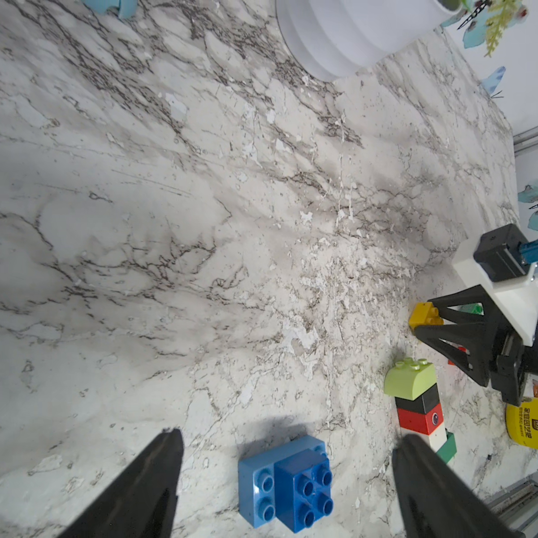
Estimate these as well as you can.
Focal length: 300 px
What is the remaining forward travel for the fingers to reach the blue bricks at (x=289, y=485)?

0.049 meters ahead.

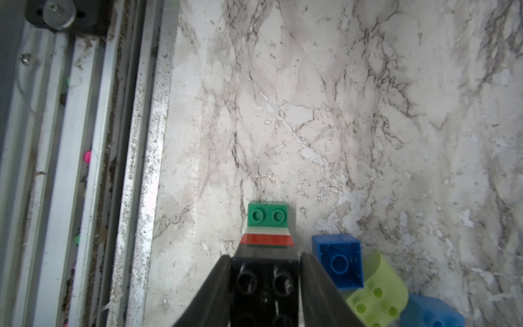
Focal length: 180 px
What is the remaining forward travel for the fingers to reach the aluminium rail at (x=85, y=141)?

0.096 meters ahead.

